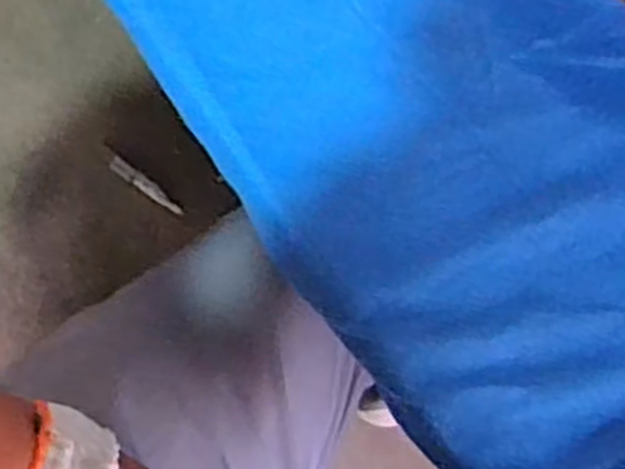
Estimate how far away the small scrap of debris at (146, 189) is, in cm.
108.1
